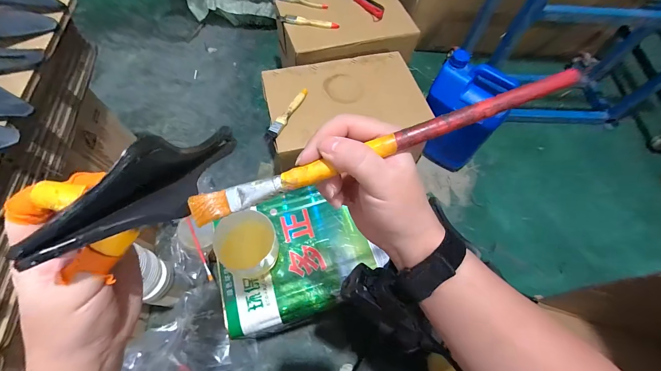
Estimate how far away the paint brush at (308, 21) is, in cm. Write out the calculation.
Edges: (277, 17), (339, 25)
True size across the line of sight ≈ 17.0 cm
Size in pixels = √((339 - 277)² + (25 - 17)²) = 63 px
Focal length ≈ 280 px
Distance = focal length · true size / size in pixels = 280 · 17.0 / 63 = 75.6 cm
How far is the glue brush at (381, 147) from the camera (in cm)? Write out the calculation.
Edges: (189, 212), (576, 82)
True size across the line of sight ≈ 28.7 cm
Size in pixels = √((576 - 189)² + (212 - 82)²) = 408 px
Distance = focal length · true size / size in pixels = 280 · 28.7 / 408 = 19.7 cm
